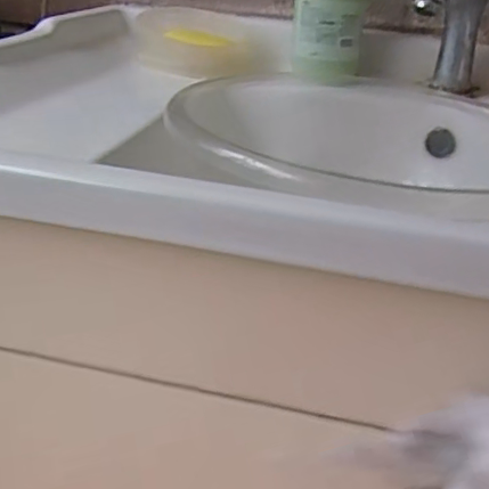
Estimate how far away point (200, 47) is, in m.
0.670
